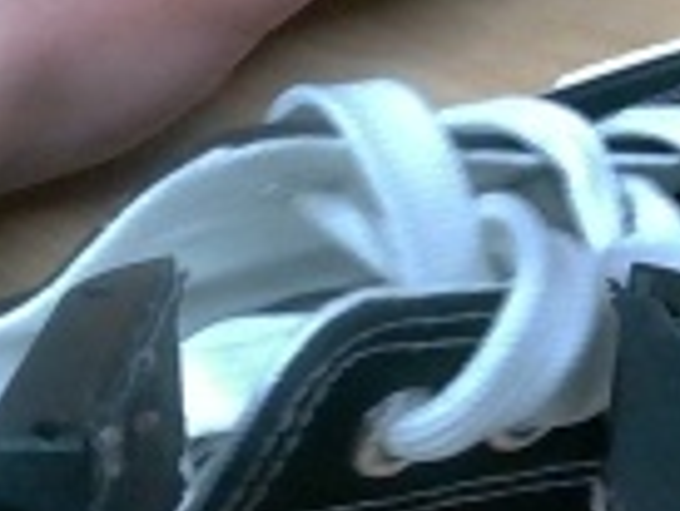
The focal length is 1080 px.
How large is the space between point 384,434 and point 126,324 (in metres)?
0.03

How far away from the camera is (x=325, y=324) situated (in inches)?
3.63

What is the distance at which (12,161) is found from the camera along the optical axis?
16.0 cm

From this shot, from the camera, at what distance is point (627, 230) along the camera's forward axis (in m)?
0.12

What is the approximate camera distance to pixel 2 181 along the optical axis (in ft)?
0.54

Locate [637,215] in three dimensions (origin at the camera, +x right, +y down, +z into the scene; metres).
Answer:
(0.033, -0.004, 0.121)

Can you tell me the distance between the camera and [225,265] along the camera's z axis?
0.13m

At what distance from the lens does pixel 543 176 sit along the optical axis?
12.9cm

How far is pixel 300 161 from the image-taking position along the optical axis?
119 millimetres

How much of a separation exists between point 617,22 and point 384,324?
0.15 metres

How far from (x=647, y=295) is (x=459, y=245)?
0.02 meters

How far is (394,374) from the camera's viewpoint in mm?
96

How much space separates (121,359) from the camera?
8.1cm

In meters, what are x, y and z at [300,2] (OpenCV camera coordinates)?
(-0.007, -0.041, 0.175)

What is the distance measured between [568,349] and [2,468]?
5.2cm

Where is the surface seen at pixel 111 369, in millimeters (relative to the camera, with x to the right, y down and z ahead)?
(-17, 9, 79)
